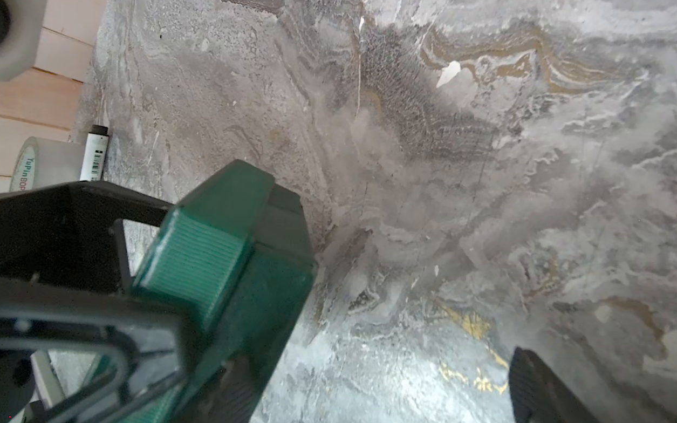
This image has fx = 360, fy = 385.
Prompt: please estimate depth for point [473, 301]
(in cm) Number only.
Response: 13.8

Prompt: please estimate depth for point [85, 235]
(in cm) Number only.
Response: 17.4

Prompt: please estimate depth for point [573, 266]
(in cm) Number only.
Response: 11.6

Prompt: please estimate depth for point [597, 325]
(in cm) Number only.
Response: 11.1

